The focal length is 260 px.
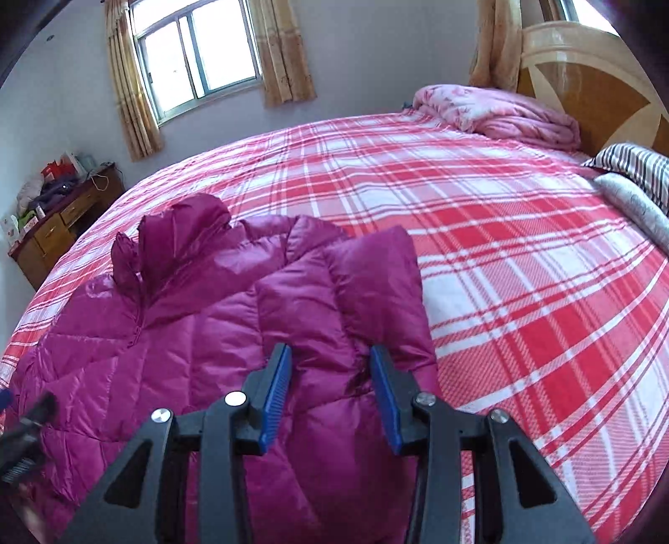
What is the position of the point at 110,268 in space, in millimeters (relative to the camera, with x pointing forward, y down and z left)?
(325, -29, 369)

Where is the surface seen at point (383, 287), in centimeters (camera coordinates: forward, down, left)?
(13.4, 0.1, -3.0)

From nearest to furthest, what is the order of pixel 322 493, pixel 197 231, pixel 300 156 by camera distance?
pixel 322 493, pixel 197 231, pixel 300 156

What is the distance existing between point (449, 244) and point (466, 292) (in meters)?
0.06

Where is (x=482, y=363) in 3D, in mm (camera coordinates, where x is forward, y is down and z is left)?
(135, 49, -98)

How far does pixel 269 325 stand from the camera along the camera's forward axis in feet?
0.47

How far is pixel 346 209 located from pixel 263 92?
1.84m

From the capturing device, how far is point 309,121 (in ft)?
5.36

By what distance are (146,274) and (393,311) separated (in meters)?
0.21

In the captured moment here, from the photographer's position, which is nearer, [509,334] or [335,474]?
[335,474]

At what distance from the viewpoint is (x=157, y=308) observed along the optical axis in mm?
197

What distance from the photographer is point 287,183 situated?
0.39m

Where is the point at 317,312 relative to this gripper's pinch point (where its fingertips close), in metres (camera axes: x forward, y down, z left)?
(0.010, -0.022, 0.006)

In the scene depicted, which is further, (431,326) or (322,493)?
(431,326)

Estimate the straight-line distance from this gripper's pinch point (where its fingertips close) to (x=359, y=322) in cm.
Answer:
2.4

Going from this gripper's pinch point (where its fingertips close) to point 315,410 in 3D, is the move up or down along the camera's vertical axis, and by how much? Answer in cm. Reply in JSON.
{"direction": "down", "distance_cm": 2.1}

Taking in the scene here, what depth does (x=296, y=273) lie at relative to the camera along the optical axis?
16.1 centimetres

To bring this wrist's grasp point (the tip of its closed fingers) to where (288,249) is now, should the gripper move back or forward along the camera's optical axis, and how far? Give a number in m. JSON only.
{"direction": "forward", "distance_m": 0.072}

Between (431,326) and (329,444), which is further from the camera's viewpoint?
(431,326)

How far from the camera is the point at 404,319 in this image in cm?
12.3

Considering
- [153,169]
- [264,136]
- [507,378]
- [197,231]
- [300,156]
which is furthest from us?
[153,169]

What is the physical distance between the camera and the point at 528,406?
105 mm

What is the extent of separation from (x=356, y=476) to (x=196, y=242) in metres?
0.23

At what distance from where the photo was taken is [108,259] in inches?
14.20

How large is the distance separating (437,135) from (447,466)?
699 millimetres

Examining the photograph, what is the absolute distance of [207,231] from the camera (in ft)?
0.76

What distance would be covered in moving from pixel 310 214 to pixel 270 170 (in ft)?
0.80
